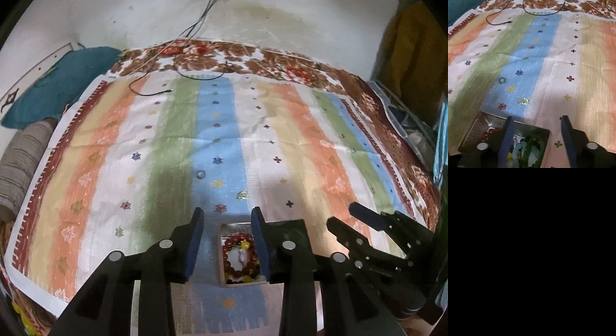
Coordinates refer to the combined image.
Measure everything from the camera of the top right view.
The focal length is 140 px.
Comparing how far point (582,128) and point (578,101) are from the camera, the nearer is point (582,128).
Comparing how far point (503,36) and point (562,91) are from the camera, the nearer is point (562,91).
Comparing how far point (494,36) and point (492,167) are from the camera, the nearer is point (492,167).
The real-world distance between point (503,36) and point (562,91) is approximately 35.3 centimeters.
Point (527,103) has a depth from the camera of 32.0 centimeters.
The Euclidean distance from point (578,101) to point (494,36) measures 42.6 centimeters.
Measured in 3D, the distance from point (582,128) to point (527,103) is 13.5 centimeters.
